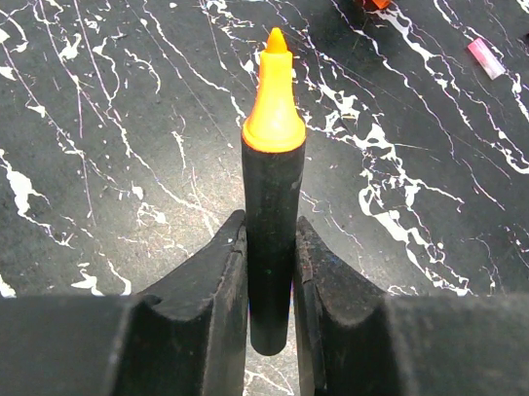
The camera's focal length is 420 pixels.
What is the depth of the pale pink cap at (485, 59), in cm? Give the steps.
Real size ≈ 3.7 cm
Endpoints: (473, 42), (498, 75)
Size in pixels = √((498 − 473)² + (75 − 42)²) = 41 px
Distance = focal length × real size / size in pixels = 420 × 3.7 / 41 = 37.9 cm
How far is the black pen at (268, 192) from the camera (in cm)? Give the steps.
Real size ≈ 1.4 cm
Endpoints: (245, 192), (299, 192)
Size in pixels = 299 − 245 = 54 px
Distance = focal length × real size / size in pixels = 420 × 1.4 / 54 = 10.9 cm
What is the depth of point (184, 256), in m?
0.268
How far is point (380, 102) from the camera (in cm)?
34.1
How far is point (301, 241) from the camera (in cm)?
11.3
